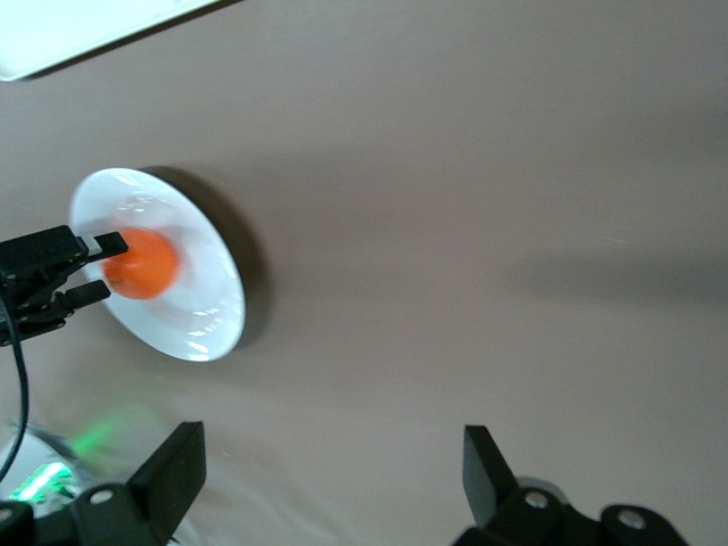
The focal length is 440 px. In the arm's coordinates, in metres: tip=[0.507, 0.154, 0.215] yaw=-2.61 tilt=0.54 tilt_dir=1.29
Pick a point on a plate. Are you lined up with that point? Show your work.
Plate: pixel (193, 313)
Spot straight below the gripper: (462, 231)
Error right in the image ≈ -0.289 m
Error up in the image ≈ -0.138 m
Image right, in the arm's axes = (cos(yaw), sin(yaw)) = (cos(-2.61), sin(-2.61)) = (-0.862, -0.507)
Image up, in the arm's axes = (-sin(yaw), cos(yaw)) = (0.507, -0.862)
Move = error right × image right + error up × image up = -0.289 × (-0.862, -0.507) + (-0.138) × (0.507, -0.862) = (0.179, 0.265) m
New position = tip + move = (0.507, 0.154) + (0.179, 0.265) = (0.686, 0.419) m
Distance to move = √(0.179² + 0.265²) = 0.320 m
Lined up (within 0.02 m)? 0.320 ≥ 0.02, so no
